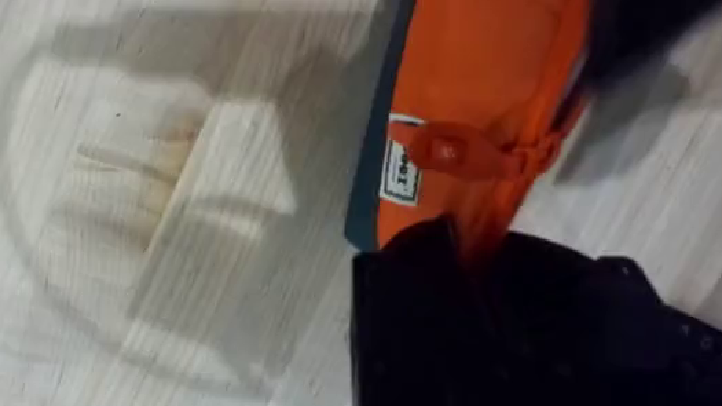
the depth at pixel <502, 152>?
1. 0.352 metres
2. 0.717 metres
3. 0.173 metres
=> 3
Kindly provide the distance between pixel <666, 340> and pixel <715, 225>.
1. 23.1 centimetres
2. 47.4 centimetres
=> 1
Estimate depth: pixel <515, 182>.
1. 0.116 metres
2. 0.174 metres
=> 2
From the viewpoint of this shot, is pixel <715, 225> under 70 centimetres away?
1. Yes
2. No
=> 1
